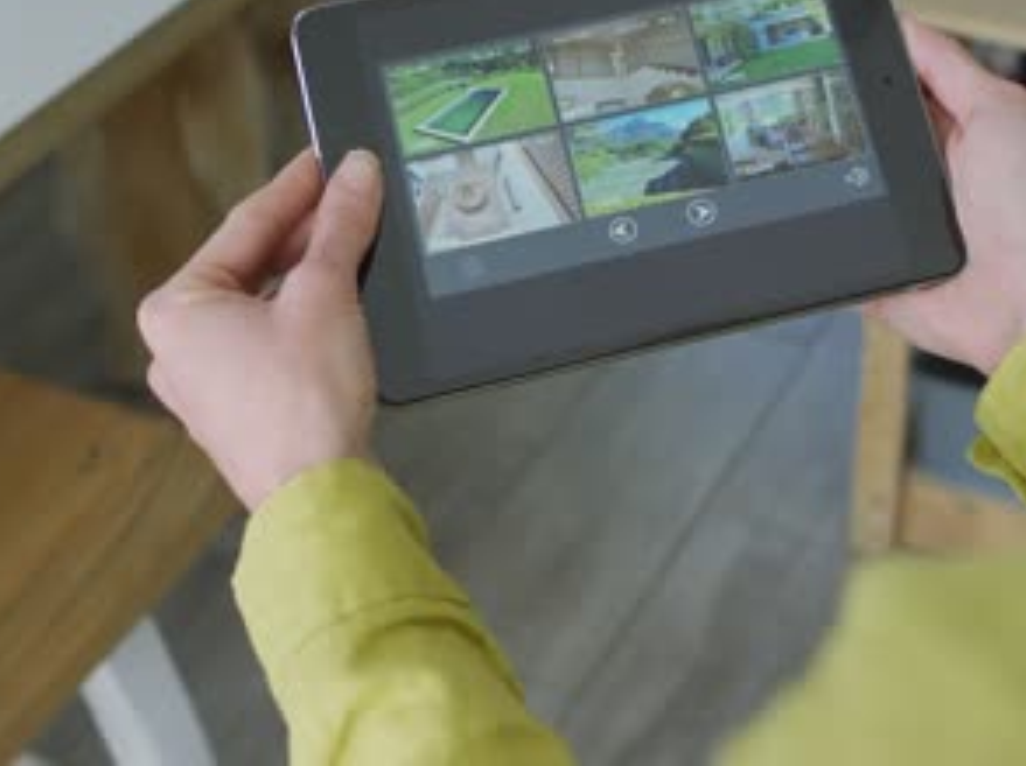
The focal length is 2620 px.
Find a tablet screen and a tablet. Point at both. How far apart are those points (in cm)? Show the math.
Tablet screen: pixel (628, 134), depth ≈ 89.2 cm
Tablet: pixel (632, 148), depth ≈ 89.0 cm
Offset across the image ≈ 0.5 cm
Depth offset = 89.2 - 89.0 = 0.2 cm
Distance = sqrt(offset across the image^2 + depth offset^2) = sqrt(0.5^2 + 0.2^2) = 0.5 cm
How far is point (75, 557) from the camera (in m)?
1.048
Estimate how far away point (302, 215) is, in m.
0.878
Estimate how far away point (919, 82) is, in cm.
90.2
